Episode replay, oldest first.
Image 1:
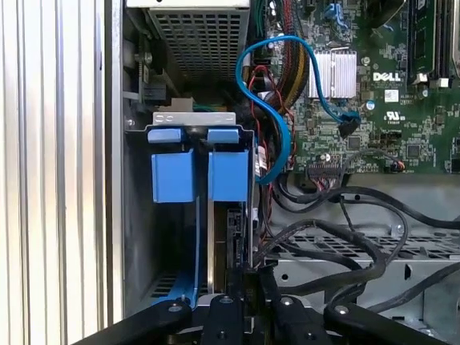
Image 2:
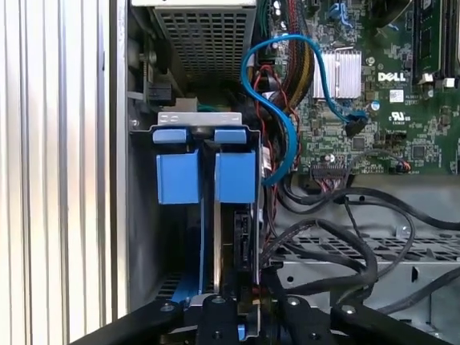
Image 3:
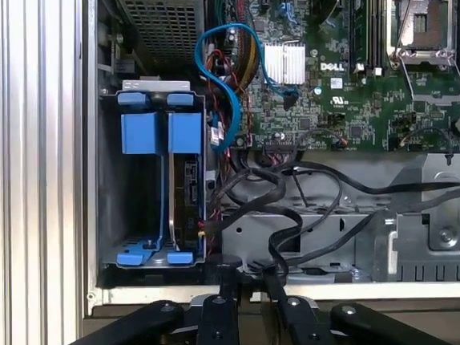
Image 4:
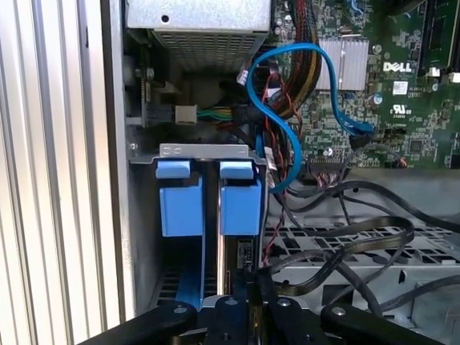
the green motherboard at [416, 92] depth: 30 cm
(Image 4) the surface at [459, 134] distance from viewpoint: 31 cm
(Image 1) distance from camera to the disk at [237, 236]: 18 cm
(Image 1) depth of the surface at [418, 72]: 29 cm
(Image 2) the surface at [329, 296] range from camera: 22 cm
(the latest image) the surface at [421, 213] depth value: 31 cm
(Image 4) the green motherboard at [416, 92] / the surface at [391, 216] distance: 12 cm
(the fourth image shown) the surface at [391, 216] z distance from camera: 31 cm
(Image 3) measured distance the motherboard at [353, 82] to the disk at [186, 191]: 25 cm
